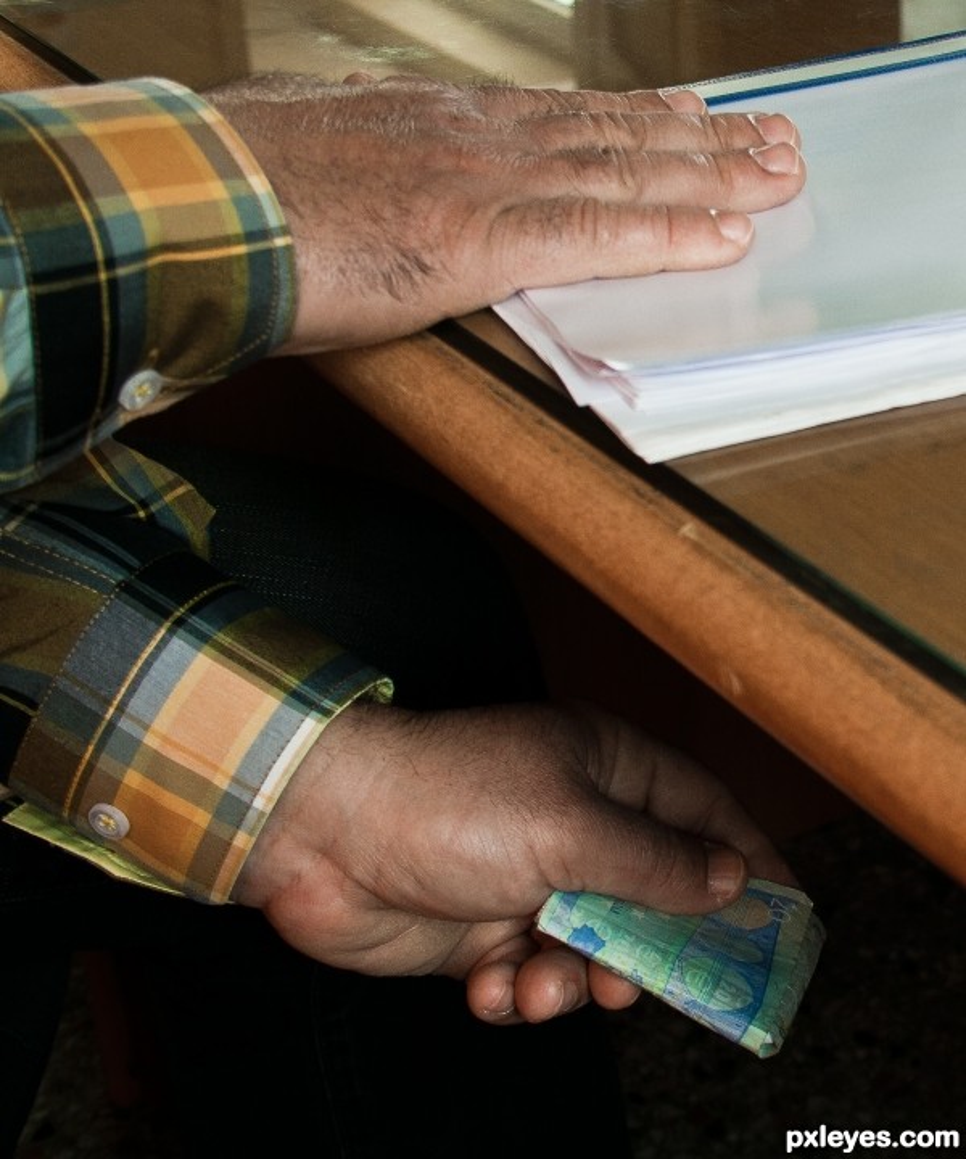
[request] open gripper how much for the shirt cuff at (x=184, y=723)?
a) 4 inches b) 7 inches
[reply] a) 4 inches
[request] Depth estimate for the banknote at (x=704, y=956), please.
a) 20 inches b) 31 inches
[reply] b) 31 inches
